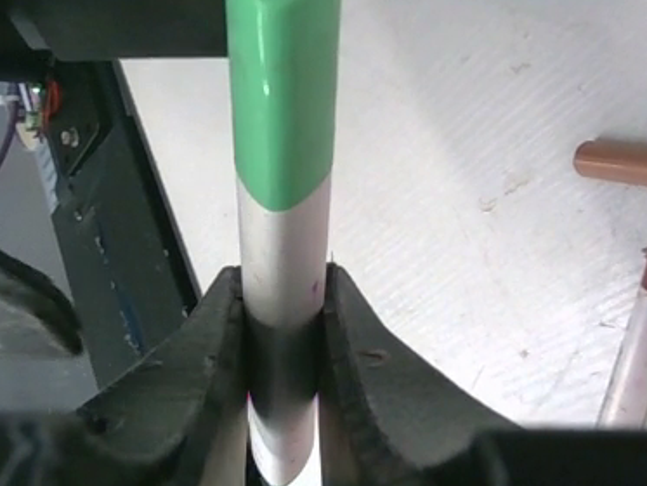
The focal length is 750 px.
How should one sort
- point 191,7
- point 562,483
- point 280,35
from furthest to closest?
point 191,7 → point 280,35 → point 562,483

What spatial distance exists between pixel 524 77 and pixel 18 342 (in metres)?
0.21

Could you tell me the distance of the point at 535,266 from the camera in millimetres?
273

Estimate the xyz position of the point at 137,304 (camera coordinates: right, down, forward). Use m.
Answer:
(-0.120, 0.039, 0.480)

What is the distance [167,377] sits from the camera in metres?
0.09

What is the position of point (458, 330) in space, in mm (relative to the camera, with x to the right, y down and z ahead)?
(53, 34, 300)

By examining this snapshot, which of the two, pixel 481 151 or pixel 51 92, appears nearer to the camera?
pixel 481 151

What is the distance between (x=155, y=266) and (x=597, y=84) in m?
0.29

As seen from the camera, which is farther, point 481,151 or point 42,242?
point 42,242

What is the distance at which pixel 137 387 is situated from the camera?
0.09 metres

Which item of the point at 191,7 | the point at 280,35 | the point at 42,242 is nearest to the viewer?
the point at 280,35

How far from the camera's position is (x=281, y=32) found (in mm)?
74

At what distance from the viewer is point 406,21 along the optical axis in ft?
1.00

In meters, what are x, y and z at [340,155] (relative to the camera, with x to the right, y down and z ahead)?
(0.007, -0.040, 0.338)

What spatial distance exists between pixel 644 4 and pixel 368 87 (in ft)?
0.39

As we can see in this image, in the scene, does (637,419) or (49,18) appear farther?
(637,419)

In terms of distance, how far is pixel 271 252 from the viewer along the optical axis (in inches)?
3.85

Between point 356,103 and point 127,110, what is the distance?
0.21 metres

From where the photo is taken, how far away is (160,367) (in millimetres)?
93

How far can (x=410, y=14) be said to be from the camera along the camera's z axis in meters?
0.30

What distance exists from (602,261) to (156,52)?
16.9 cm

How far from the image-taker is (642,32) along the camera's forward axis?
0.24 m

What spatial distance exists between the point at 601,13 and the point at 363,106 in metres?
0.11
